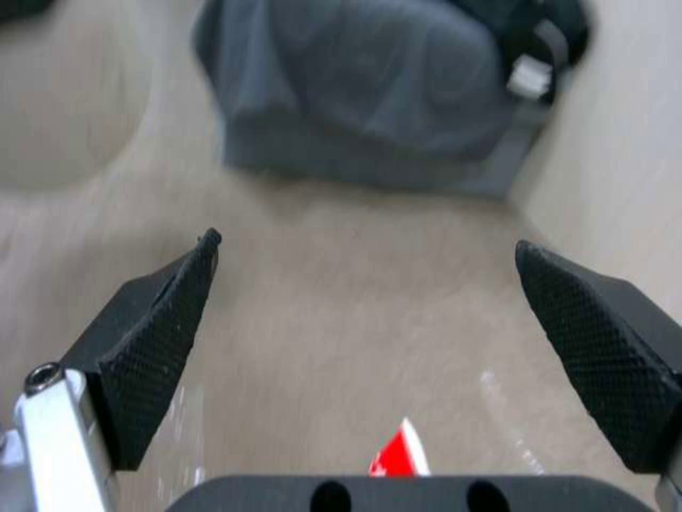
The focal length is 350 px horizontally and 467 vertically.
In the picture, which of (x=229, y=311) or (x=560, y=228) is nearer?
(x=229, y=311)

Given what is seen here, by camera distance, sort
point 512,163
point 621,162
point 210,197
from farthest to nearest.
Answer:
1. point 512,163
2. point 621,162
3. point 210,197

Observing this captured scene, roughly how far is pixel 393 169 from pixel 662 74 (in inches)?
19.28

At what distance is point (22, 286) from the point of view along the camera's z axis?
36.5cm

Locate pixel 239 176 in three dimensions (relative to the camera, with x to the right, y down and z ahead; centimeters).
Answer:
(-17.7, -10.4, 59.6)

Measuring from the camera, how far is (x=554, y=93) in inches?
29.17

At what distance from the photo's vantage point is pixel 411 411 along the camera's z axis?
39.1 cm

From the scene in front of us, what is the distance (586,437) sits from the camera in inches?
17.10

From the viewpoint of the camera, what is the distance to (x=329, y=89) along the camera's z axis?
57.2cm

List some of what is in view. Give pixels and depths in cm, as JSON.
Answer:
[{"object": "red packet", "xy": [398, 455], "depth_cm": 28.3}]

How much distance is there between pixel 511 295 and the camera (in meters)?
0.586

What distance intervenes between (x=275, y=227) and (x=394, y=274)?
0.623 feet

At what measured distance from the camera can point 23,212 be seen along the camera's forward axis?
0.423 meters

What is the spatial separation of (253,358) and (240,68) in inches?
12.96

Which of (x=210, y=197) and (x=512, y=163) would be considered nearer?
(x=210, y=197)

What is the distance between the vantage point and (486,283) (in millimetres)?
588

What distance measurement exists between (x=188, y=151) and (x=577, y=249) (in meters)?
0.804

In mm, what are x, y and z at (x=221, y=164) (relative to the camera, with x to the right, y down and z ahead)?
(-211, -122, 608)
